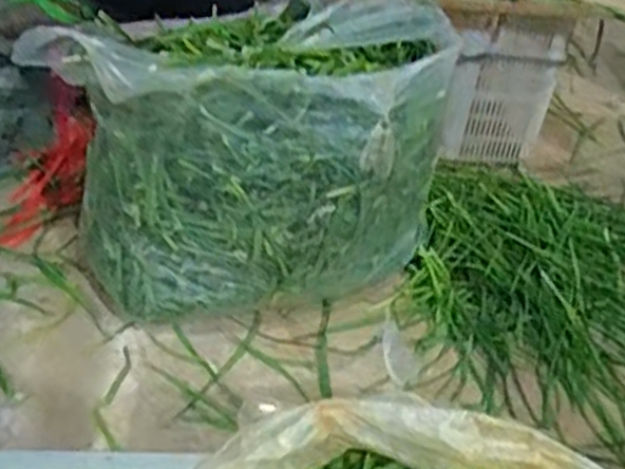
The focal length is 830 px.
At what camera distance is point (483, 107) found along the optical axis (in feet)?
5.374

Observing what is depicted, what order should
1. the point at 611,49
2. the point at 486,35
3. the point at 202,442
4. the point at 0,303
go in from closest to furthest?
the point at 202,442 < the point at 0,303 < the point at 486,35 < the point at 611,49

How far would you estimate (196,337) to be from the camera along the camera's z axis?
121.3cm

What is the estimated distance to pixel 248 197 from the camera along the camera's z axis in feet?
3.539

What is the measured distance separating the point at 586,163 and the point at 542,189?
0.293 metres

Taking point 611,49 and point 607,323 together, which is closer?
point 607,323

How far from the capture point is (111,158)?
115.7 centimetres

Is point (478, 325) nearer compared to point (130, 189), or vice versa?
point (130, 189)

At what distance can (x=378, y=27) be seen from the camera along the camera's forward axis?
4.044ft

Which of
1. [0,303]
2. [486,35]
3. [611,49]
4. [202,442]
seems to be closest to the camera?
[202,442]

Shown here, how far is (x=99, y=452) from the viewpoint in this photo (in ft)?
3.295

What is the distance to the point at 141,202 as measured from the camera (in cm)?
113.6

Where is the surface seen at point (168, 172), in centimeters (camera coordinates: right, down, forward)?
(-19.3, -8.3, 110.6)

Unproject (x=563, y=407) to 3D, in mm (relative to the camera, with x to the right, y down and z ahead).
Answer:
(351, 242, 1159)

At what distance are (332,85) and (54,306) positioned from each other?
55.8cm

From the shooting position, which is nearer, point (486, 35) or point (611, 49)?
point (486, 35)

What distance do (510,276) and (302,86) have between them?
48.4 cm

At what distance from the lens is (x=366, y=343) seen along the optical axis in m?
1.222

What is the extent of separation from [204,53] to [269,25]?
6.19 inches

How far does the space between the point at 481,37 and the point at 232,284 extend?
710 millimetres

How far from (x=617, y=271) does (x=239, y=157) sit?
71.1 cm

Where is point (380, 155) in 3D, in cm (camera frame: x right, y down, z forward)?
(9.0, -10.4, 109.4)

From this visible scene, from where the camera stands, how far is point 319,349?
46.76 inches
